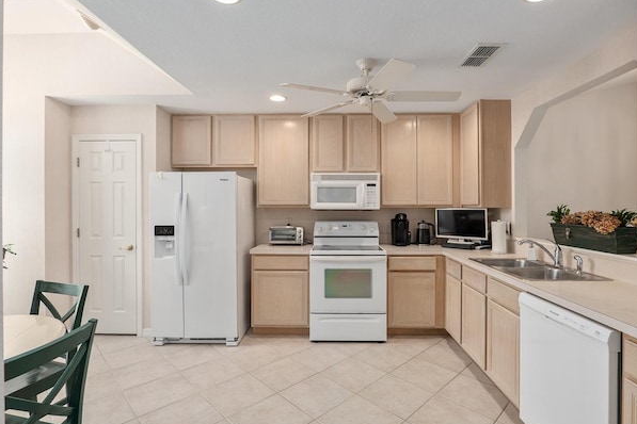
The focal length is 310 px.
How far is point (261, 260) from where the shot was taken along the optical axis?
3.24 metres

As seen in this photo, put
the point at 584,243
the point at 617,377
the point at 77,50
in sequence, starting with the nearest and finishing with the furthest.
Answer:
the point at 617,377, the point at 584,243, the point at 77,50

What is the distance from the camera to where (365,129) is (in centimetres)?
349

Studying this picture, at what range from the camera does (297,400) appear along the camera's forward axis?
2.20 metres

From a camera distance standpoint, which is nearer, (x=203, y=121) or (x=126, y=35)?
(x=126, y=35)

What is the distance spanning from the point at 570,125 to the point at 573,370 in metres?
3.00

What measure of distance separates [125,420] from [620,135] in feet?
16.7

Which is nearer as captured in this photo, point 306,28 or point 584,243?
point 306,28

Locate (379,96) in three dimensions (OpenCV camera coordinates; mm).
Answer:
(441, -836, 2177)

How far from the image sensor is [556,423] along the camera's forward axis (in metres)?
1.47

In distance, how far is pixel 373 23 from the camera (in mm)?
1712

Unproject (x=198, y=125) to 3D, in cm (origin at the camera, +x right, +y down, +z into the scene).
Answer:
(-139, -101, 358)

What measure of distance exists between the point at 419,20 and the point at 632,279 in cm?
193

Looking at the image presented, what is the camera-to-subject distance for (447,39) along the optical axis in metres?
1.88

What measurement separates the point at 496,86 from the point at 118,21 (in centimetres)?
285

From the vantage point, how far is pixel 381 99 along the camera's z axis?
2.22 meters

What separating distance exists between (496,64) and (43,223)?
13.7 feet

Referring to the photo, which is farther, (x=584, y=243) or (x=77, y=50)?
(x=77, y=50)

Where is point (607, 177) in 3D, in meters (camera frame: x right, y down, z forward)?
(3.13, -0.38, 3.21)

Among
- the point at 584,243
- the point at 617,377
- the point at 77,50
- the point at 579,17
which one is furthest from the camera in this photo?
the point at 77,50

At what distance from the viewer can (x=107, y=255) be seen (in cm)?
329

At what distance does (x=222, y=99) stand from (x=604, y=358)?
10.8 ft

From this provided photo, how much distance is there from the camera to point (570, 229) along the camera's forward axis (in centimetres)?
219
